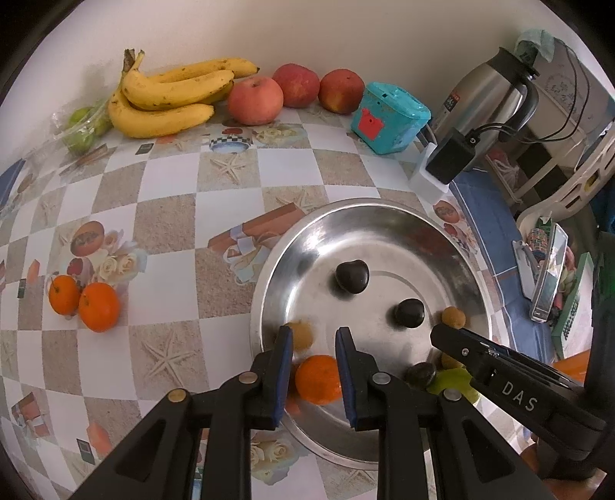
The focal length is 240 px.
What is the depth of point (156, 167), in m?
0.207
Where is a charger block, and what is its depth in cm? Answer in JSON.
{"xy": [450, 156], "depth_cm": 22.8}
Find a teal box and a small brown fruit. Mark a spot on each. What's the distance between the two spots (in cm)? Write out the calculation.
Teal box: pixel (388, 119), depth ≈ 24.4 cm
Small brown fruit: pixel (302, 335), depth ≈ 17.6 cm
Difference in the image plane ≈ 26.2 cm
Depth difference = 24.4 - 17.6 = 6.8 cm
Total distance = sqrt(difference in the image plane^2 + depth difference^2) = sqrt(26.2^2 + 6.8^2) = 27.1 cm
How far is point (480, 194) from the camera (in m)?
0.345
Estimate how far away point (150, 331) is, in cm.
15.5
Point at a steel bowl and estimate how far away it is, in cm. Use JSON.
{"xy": [384, 215], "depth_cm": 21.8}
